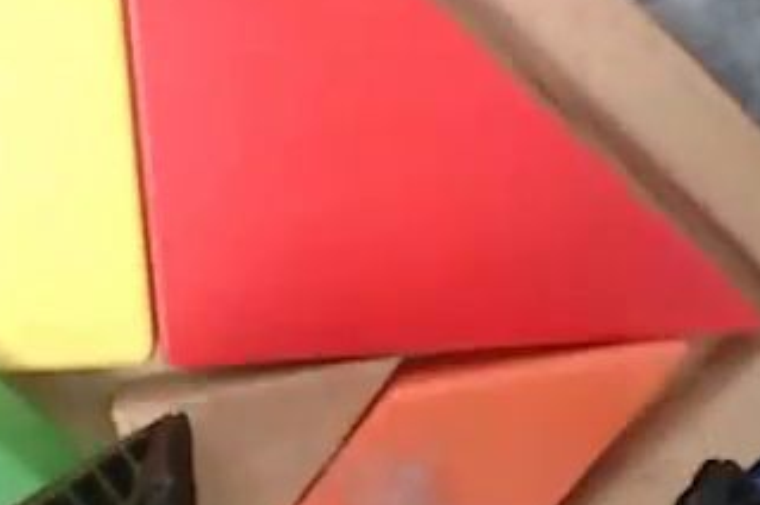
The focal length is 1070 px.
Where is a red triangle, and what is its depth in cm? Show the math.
Location: (365, 191)
Opposite edges: (157, 306), (440, 9)
Size in the image = sqrt((440 - 157)**2 + (306 - 9)**2) = 410 px
True size ~ 4.4 cm
Depth = focal length * true size / size in the image = 1070 * 4.4 / 410 = 11.5 cm
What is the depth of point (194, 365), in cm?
12.3
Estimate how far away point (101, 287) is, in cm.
12.0
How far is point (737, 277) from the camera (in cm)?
12.5
